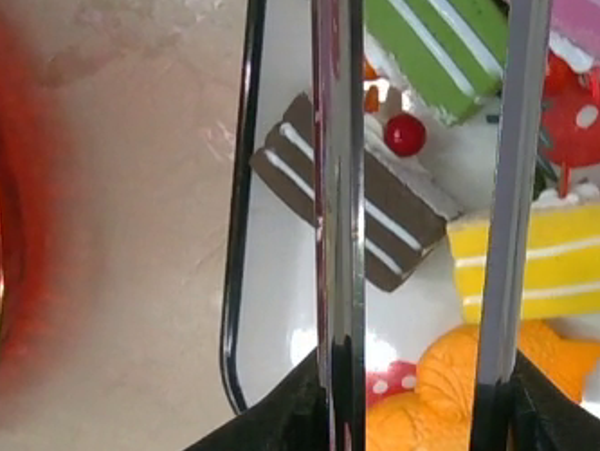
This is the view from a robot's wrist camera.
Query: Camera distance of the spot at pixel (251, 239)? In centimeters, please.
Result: Its depth is about 26.4 centimeters.
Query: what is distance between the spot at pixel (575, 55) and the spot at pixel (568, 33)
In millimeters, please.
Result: Just about 7 millimeters.
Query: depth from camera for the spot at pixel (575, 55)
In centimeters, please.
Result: 19.2 centimeters or so.
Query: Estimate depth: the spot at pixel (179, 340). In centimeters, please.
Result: The spot at pixel (179, 340) sits about 30.7 centimeters away.
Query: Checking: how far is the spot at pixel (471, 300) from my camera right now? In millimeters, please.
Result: The spot at pixel (471, 300) sits about 214 millimeters away.
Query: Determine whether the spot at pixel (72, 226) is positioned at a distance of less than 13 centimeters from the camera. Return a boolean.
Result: false
